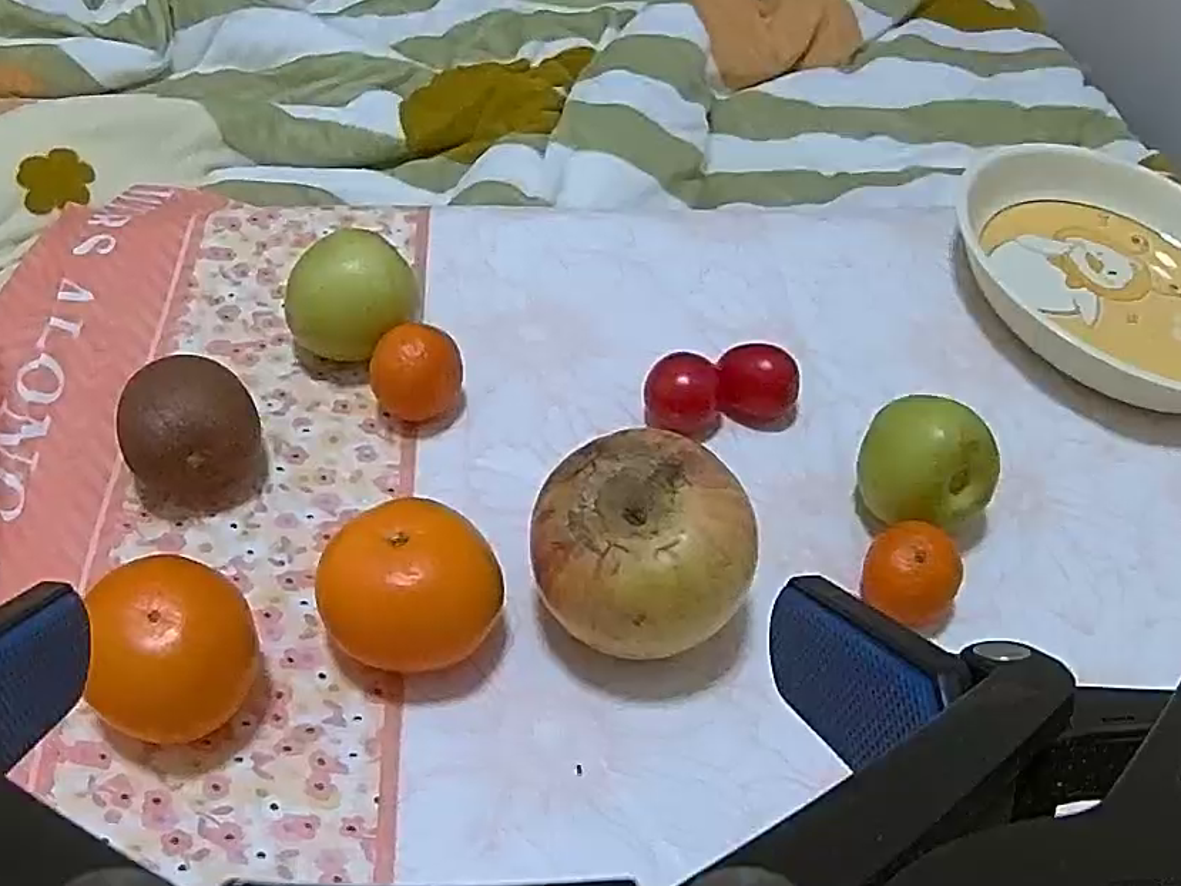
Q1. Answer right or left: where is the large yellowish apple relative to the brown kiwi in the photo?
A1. Right

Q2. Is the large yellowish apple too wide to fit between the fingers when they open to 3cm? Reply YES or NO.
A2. YES

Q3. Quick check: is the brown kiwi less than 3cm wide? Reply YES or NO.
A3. NO

